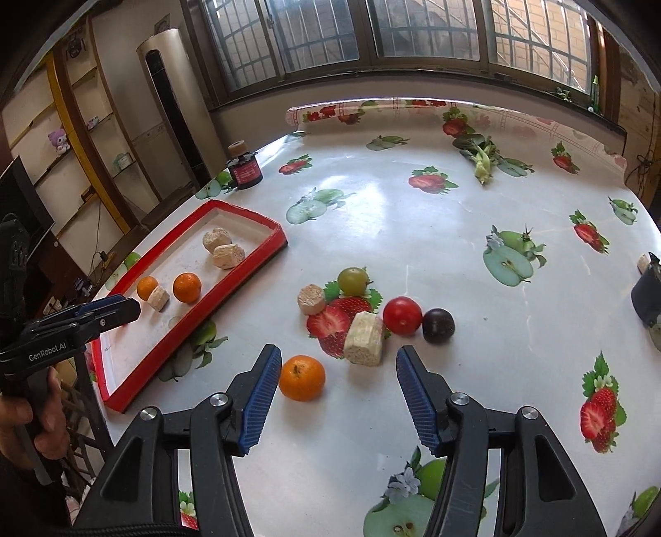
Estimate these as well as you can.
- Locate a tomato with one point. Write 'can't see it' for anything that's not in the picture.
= (402, 315)
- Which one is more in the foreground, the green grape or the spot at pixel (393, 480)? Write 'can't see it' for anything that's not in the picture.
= spot at pixel (393, 480)
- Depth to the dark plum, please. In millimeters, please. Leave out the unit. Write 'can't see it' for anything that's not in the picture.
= 179
